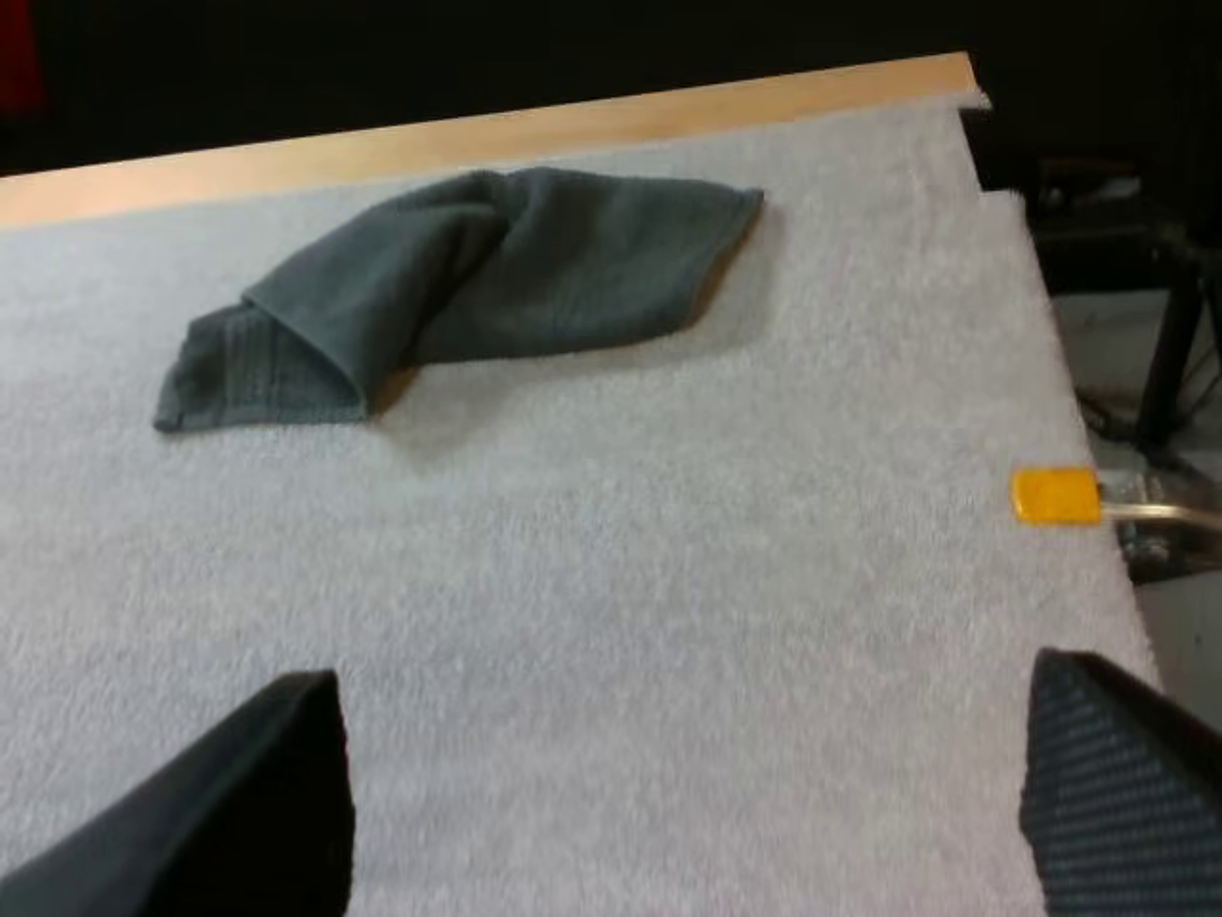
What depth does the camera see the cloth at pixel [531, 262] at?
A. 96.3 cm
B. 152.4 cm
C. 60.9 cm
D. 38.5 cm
C.
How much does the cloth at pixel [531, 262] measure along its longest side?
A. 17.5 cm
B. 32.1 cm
B.
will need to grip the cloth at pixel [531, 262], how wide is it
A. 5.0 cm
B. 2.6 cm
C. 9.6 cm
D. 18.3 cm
C.
